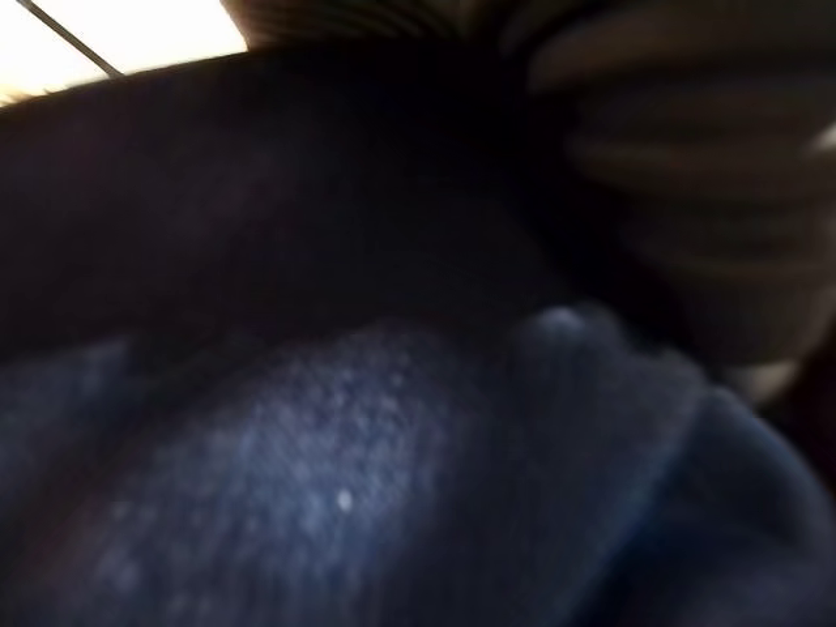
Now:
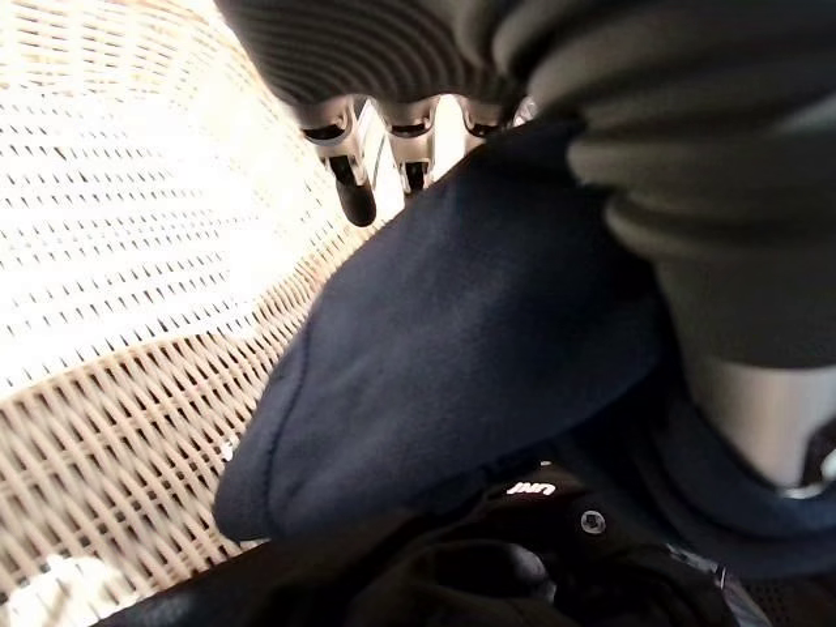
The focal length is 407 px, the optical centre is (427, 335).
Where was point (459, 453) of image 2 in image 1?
moved
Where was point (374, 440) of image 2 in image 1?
moved
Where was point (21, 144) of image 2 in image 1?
out of view
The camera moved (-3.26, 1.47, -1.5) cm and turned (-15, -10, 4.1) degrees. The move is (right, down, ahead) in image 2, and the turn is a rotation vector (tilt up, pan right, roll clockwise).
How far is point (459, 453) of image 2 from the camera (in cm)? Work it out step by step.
In image 1: it moved, so can't triangulate
Estimated depth ≈ 7.5 cm
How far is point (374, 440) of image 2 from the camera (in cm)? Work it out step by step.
In image 1: it moved, so can't triangulate
Estimated depth ≈ 8.1 cm
